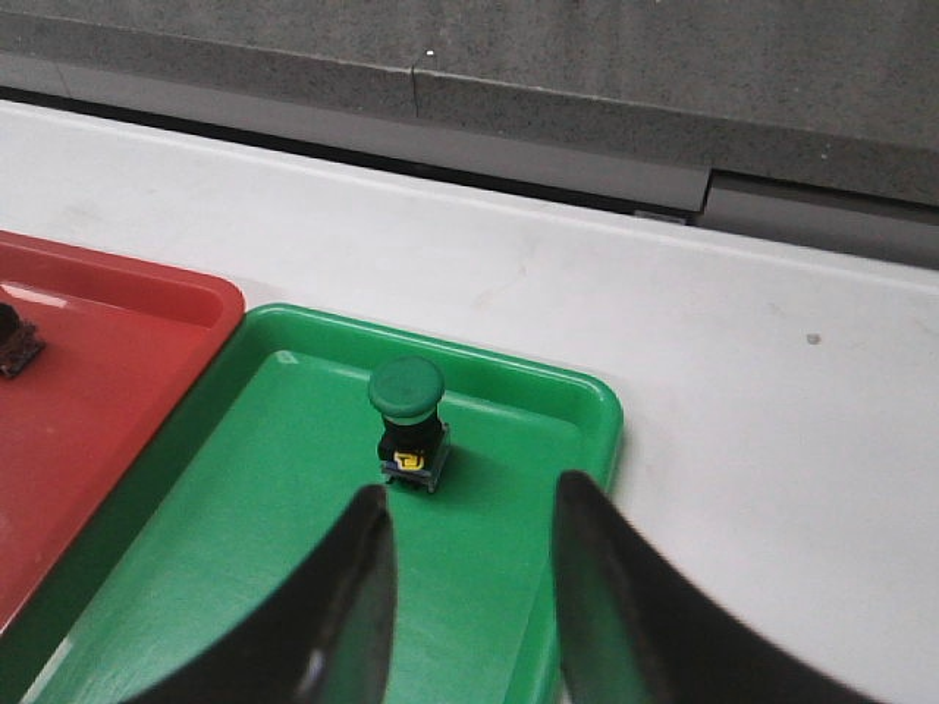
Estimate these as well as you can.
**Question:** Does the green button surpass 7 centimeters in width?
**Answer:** Nope

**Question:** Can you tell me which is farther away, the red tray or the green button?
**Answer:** The red tray

